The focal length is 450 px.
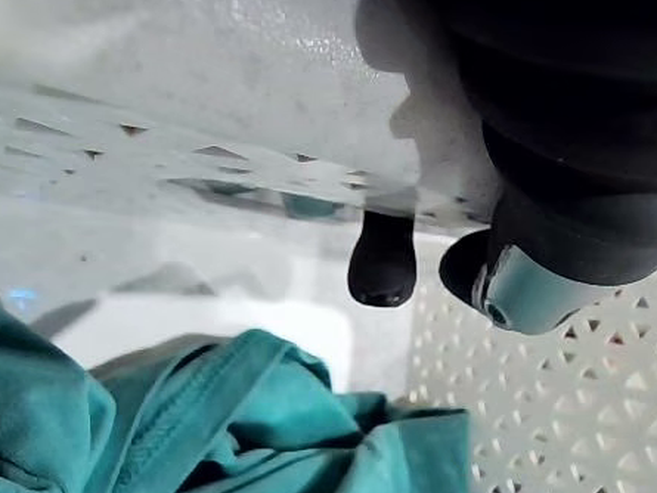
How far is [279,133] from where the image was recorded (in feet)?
0.20

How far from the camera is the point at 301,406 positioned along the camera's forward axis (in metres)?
0.20

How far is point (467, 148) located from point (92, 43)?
0.171 feet

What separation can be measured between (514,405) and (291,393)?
0.10 meters

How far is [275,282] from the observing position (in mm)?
225

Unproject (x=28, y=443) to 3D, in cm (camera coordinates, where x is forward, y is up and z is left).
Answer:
(11.5, -4.7, 7.1)

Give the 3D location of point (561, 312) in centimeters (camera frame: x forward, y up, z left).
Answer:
(8.3, -1.3, -4.5)

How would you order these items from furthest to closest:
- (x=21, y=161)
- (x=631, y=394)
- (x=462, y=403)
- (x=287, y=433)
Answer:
(x=462, y=403), (x=287, y=433), (x=631, y=394), (x=21, y=161)

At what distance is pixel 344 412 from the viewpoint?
214 millimetres

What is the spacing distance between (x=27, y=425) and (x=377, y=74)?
0.12 m

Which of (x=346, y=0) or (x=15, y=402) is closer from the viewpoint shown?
(x=346, y=0)

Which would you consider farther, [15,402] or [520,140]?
[15,402]

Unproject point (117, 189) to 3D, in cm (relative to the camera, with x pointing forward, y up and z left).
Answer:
(13.9, 1.7, 6.2)

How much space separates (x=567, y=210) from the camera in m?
0.06

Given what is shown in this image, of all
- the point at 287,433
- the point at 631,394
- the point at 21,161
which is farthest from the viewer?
the point at 287,433

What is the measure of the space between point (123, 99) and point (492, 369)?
8.03 inches

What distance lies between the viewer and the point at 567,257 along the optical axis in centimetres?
6.7

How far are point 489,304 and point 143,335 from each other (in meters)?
0.15

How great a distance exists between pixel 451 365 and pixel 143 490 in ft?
0.49

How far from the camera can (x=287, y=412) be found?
0.634ft

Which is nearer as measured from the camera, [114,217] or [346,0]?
[346,0]

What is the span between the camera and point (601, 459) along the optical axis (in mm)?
169

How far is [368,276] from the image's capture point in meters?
0.13
